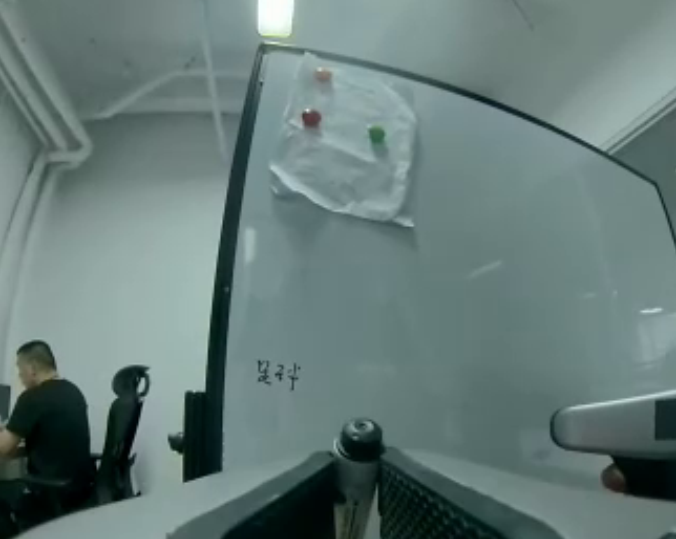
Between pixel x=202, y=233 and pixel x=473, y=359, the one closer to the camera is pixel x=473, y=359.
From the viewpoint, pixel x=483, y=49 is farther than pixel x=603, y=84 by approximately 667 millimeters.
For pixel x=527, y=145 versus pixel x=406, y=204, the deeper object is pixel x=527, y=145.
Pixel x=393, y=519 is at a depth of 86 millimeters.
